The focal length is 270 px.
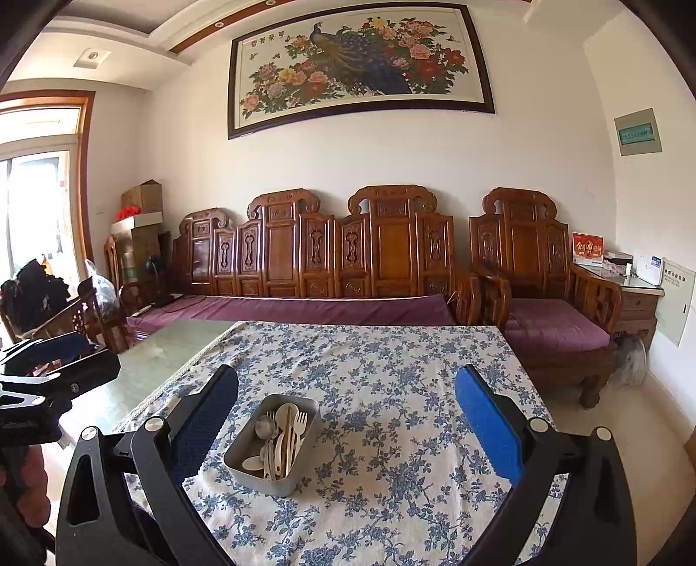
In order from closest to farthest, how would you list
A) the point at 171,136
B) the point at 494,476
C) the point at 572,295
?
1. the point at 494,476
2. the point at 572,295
3. the point at 171,136

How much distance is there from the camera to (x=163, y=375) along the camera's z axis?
2.154ft

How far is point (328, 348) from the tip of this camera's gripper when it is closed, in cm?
69.7

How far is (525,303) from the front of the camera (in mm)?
1241

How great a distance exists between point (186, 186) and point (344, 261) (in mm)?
1485

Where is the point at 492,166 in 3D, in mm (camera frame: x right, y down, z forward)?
(883, -768, 1319)

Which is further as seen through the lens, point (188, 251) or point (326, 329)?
point (188, 251)

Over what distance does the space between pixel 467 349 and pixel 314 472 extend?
558 millimetres

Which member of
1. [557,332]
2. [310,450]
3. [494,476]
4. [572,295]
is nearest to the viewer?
[494,476]

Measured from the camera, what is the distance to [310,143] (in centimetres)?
152.2

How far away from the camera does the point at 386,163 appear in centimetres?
147.0

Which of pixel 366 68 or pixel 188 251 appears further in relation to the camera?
pixel 188 251

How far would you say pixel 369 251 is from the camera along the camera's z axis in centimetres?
155.6

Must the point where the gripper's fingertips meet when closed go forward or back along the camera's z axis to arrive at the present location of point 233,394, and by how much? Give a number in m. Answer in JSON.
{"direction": "back", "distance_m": 0.024}

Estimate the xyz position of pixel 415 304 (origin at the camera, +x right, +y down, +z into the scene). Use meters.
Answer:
(0.362, 0.058, 1.374)

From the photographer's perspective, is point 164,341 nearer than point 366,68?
Yes

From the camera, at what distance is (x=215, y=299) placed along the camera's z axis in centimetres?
171.8

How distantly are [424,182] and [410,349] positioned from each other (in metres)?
1.109

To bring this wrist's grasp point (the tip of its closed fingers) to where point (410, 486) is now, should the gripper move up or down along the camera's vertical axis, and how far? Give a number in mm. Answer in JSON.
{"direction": "down", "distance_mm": 276}

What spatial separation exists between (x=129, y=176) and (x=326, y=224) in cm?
230.2

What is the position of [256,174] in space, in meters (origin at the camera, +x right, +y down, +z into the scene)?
(-0.625, -0.827, 1.654)

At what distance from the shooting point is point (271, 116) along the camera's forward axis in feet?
4.882

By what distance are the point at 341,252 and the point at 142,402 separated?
130.5cm

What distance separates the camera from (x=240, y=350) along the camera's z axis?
81.7 cm

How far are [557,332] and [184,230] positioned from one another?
2.523m

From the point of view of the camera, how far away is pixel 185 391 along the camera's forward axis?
59.7cm

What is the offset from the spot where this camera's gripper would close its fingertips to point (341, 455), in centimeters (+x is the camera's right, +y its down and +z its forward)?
(-1.0, 25.7, 29.5)
